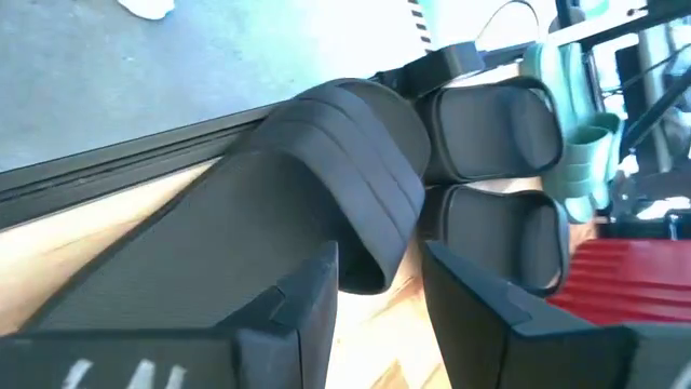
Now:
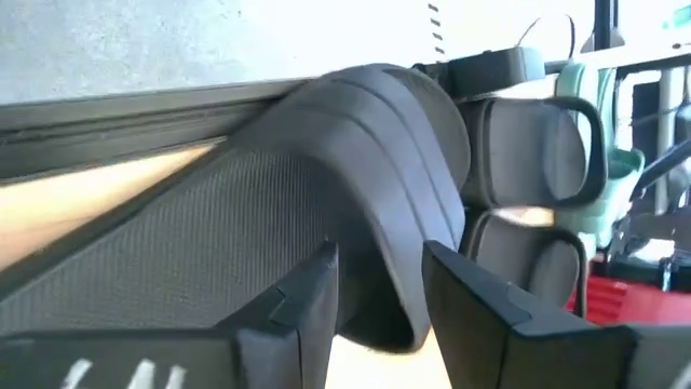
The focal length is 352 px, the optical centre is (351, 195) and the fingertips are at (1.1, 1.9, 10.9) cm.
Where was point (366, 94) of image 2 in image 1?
[324, 106]
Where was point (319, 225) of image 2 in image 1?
[304, 214]
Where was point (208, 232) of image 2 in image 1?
[219, 230]
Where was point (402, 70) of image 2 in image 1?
[355, 82]
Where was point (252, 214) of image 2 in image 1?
[252, 211]
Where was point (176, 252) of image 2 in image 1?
[194, 249]
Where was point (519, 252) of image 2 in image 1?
[498, 219]
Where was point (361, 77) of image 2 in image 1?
[319, 93]
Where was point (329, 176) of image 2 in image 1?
[306, 173]
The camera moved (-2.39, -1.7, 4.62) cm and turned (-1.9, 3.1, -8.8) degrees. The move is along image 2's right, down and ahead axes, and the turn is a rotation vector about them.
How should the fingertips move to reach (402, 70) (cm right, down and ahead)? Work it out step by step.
Match in image 1: (355, 82)
Lens distortion: small
Corrected for the turn = (355, 82) rotated by (1.9, -3.1, 8.8) degrees = (354, 70)
Shift in x = 354 - 402 = -48 px
Pixels from centre = 354 - 351 = 3 px
Depth = (focal length * move right - pixels from centre * move ahead) / shift = (352 * (-2.39) - 3 * 4.62) / (-48) = (-841.28 - 13.86) / (-48) = -855.14 / (-48) = 17.8 cm
Right of the camera = (x - centre x) * depth / focal length = (402 - 351) * 17.8 / 352 = 2.6 cm
Down from the camera = (y - centre y) * depth / focal length = (70 - 195) * 17.8 / 352 = -6.3 cm
Offset = (right, down, depth) - fingertips = (2.6, -6.3, 17.8) - (1.1, 1.9, 10.9) = (1.5, -8.2, 6.9) cm
Is that point where the fingertips would close? no
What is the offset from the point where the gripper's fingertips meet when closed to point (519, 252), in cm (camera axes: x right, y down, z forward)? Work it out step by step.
Match in image 1: (498, 219)
Lens distortion: small
Corrected for the turn = (498, 219) rotated by (1.9, -3.1, 8.8) degrees = (471, 227)
Shift in x = 471 - 519 = -48 px
Pixels from centre = 471 - 351 = 120 px
Depth = (focal length * move right - pixels from centre * move ahead) / shift = (352 * (-2.39) - 120 * 4.62) / (-48) = (-841.28 - 554.4) / (-48) = -1395.68 / (-48) = 29.1 cm
Right of the camera ~ 14.1 cm
Down from the camera ~ 4.7 cm
Offset = (right, down, depth) - fingertips = (14.1, 4.7, 29.1) - (1.1, 1.9, 10.9) = (13.0, 2.8, 18.2) cm
Is that point where the fingertips would close? no
